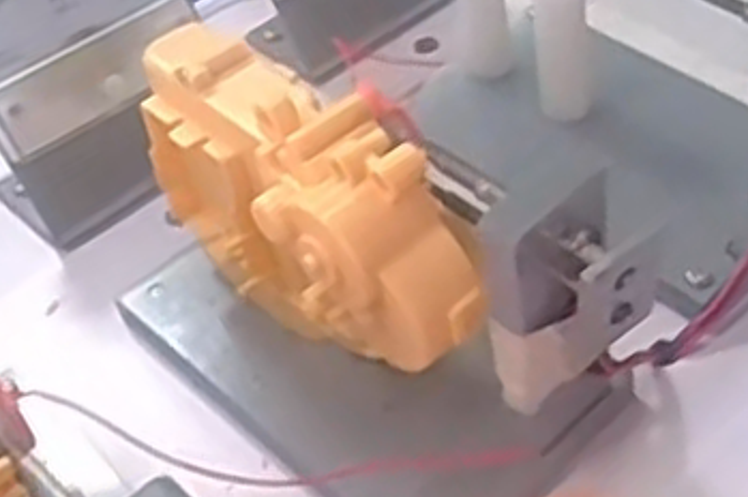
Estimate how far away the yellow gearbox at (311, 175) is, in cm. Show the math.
Edge pixels: (185, 25), (428, 367)
Actual span ≈ 9.3 cm
Span in pixels = √((428 − 185)² + (367 − 25)²) = 420 px
Focal length ≈ 1270 px
Distance from the camera = focal length × actual span ÷ span in pixels = 1270 × 9.3 ÷ 420 = 28.1 cm
